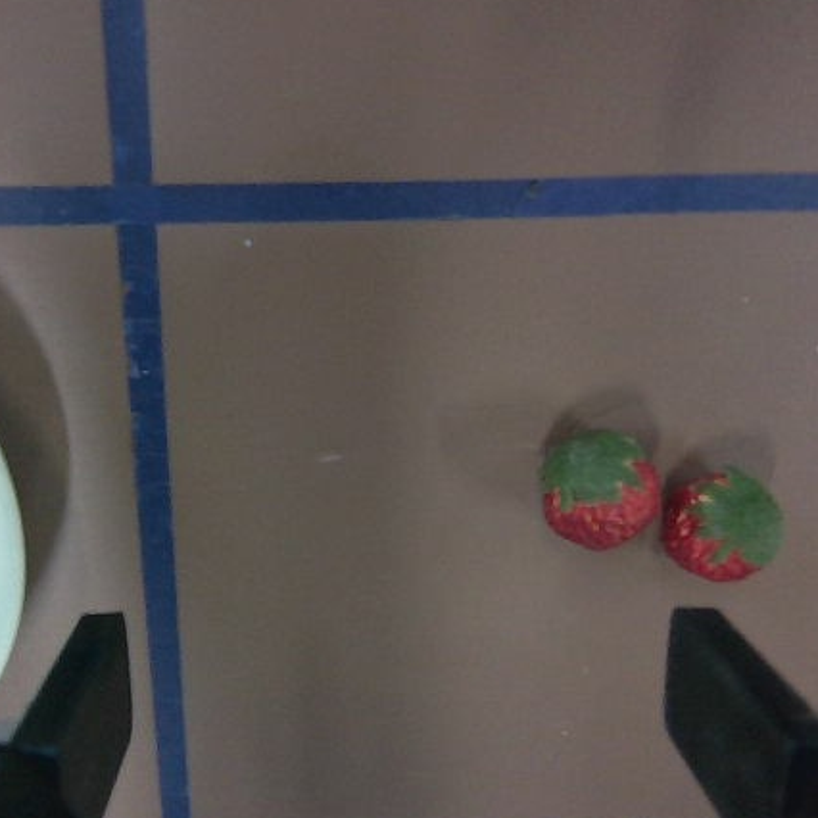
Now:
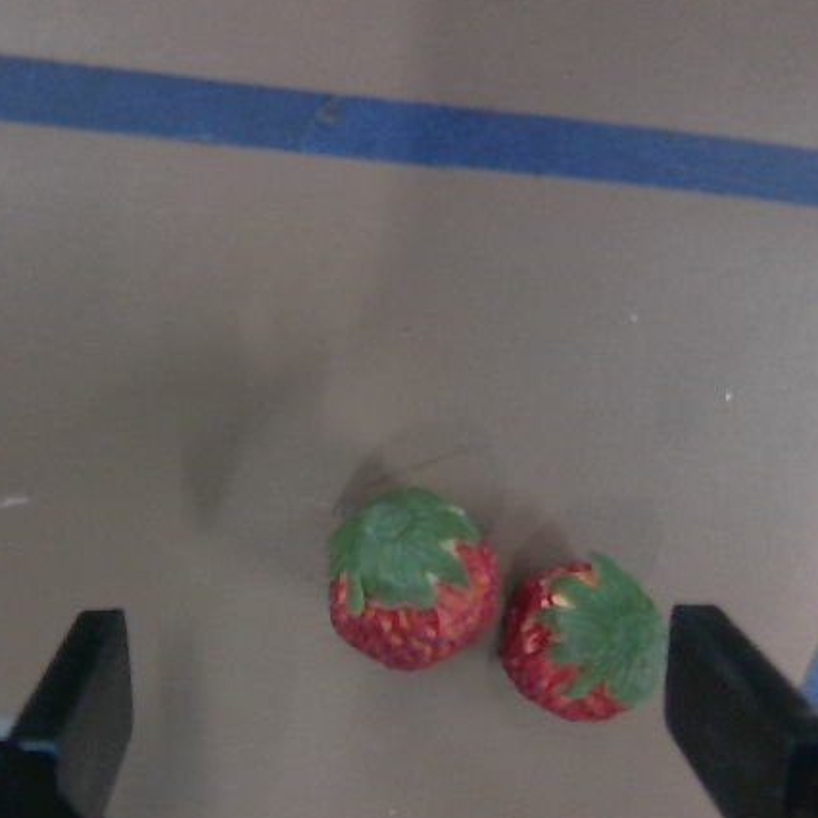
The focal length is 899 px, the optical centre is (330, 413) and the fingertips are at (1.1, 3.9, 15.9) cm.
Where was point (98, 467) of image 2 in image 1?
[385, 431]
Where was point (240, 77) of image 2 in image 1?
[476, 177]
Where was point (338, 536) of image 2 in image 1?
[548, 465]
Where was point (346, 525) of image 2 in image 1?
[553, 457]
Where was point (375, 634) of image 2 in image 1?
[580, 525]
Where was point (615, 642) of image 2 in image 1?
[744, 523]
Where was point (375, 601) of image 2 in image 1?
[580, 502]
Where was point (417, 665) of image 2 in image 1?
[610, 544]
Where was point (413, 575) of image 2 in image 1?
[606, 483]
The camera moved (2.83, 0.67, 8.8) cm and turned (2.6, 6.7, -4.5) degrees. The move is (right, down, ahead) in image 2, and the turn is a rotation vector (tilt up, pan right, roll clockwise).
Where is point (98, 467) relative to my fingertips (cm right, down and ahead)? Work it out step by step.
Match in image 1: (385, 431)
Lens distortion: small
Corrected for the turn = (385, 431) rotated by (-2.6, -6.7, 4.5) degrees = (277, 472)
Disparity in x = 277 − 98 = 179 px
Pixels from centre = 277 − 330 = -53 px
Depth = (focal length × move right − pixels from centre × move ahead) / disparity = (899 × 2.83 − (-53) × 8.8) / 179 = (2544.17 − (-466.4)) / 179 = 3010.57 / 179 = 16.8 cm
Right of the camera = (x − centre x) × depth / focal length = (98 − 330) × 16.8 / 899 = -4.3 cm
Down from the camera = (y − centre y) × depth / focal length = (467 − 413) × 16.8 / 899 = 1.0 cm
From the fingertips = (right, down, depth) − fingertips = (-4.3, 1.0, 16.8) − (1.1, 3.9, 15.9) = (-5.4, -2.9, 0.9) cm
Would the fingertips close on that exact spot? no
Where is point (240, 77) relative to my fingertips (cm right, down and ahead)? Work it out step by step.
Match in image 1: (476, 177)
Lens distortion: small
Corrected for the turn = (476, 177) rotated by (-2.6, -6.7, 4.5) degrees = (385, 231)
Disparity in y = 231 − 77 = 154 px
Pixels from centre = 231 − 413 = -182 px
Depth = (focal length × move down − pixels from centre × move ahead) / disparity = (899 × 0.67 − (-182) × 8.8) / 154 = (602.33 − (-1601.6)) / 154 = 2203.93 / 154 = 14.3 cm
Right of the camera = (x − centre x) × depth / focal length = (240 − 330) × 14.3 / 899 = -1.4 cm
Down from the camera = (y − centre y) × depth / focal length = (77 − 413) × 14.3 / 899 = -5.3 cm
From the fingertips = (right, down, depth) − fingertips = (-1.4, -5.3, 14.3) − (1.1, 3.9, 15.9) = (-2.5, -9.2, -1.6) cm
Would the fingertips close on that exact spot? no
